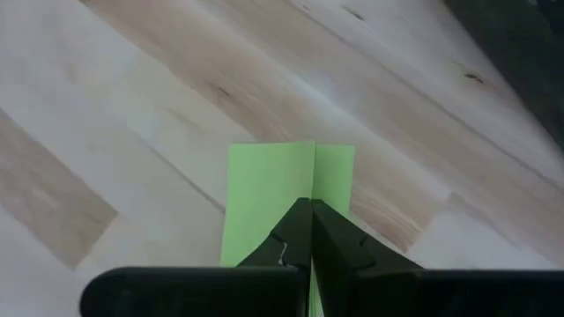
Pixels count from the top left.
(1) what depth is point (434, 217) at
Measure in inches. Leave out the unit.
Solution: 6.2
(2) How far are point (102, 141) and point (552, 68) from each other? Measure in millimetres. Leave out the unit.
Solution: 257
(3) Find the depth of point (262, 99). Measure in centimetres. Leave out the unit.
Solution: 17.1
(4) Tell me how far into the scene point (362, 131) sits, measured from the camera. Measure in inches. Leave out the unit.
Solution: 6.5
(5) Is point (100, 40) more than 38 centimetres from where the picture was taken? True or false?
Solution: false
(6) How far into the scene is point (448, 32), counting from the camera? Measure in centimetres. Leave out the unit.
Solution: 16.4
